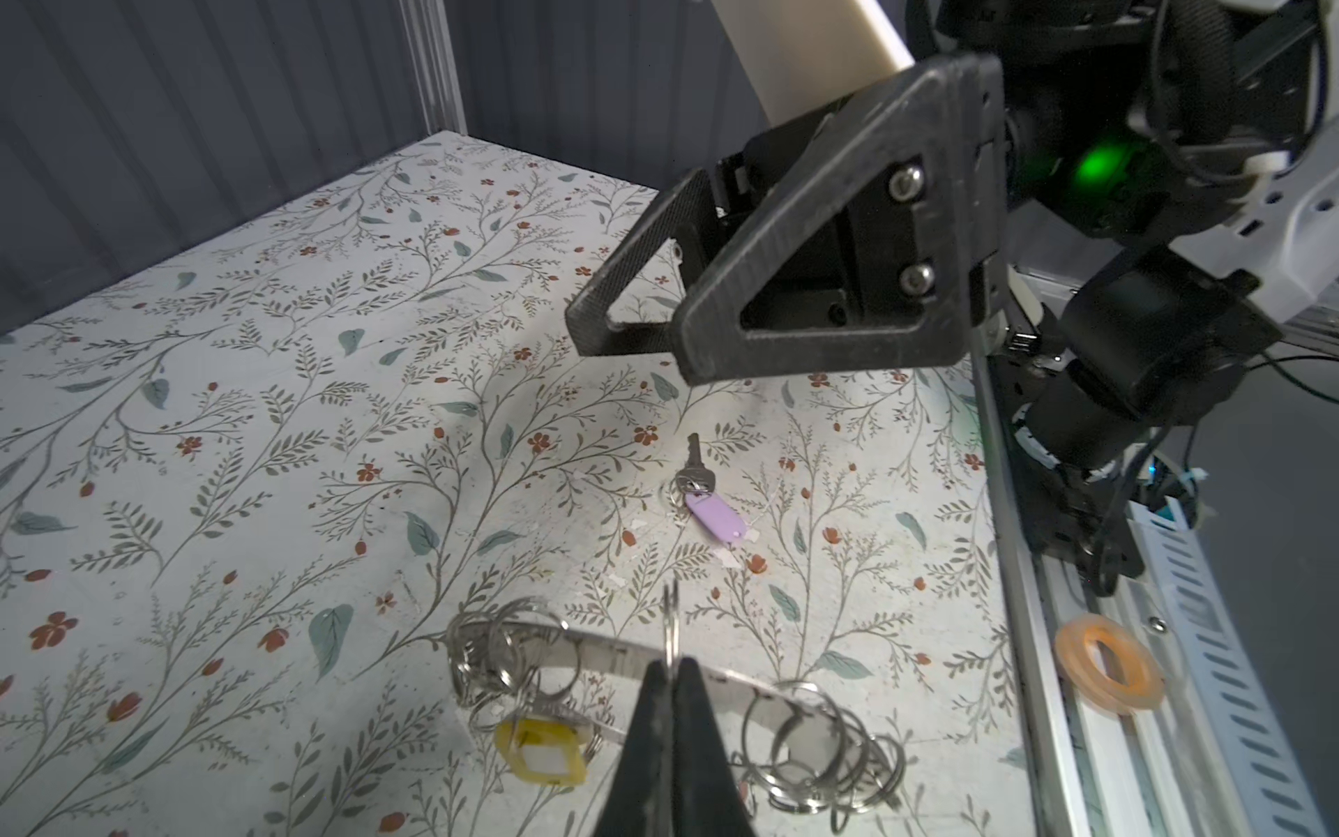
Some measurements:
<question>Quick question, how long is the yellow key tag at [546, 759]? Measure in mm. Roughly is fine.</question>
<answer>approx. 38 mm</answer>
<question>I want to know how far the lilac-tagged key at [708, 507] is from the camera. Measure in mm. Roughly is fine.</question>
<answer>approx. 306 mm</answer>
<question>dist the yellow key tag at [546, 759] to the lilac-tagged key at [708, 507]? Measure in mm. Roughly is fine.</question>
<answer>approx. 153 mm</answer>
